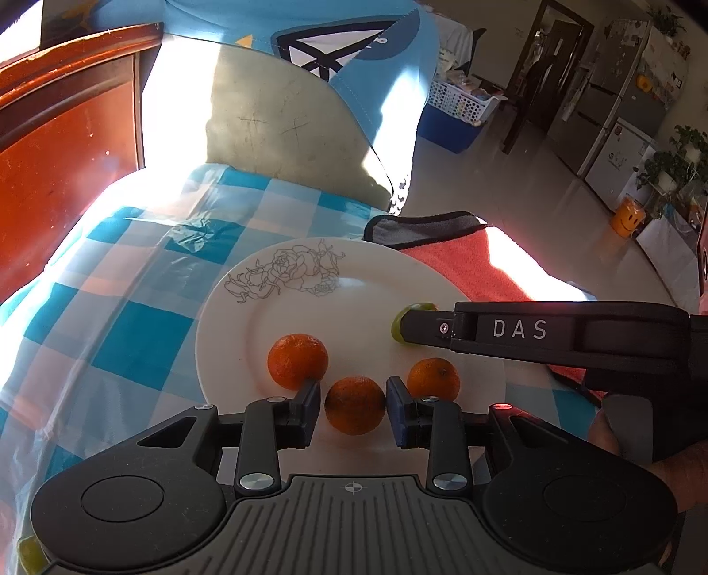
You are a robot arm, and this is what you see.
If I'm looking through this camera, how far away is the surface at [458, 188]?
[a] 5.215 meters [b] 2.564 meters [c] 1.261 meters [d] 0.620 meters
[c]
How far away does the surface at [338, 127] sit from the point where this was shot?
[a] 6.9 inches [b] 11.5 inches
[b]
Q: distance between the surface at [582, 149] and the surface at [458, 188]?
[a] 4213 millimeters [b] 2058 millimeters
[b]
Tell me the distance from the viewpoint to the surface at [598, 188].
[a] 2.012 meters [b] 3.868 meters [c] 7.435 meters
[a]
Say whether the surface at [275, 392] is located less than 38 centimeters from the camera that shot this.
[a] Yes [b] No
[a]
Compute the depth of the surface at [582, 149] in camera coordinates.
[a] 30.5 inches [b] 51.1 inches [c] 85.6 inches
[c]
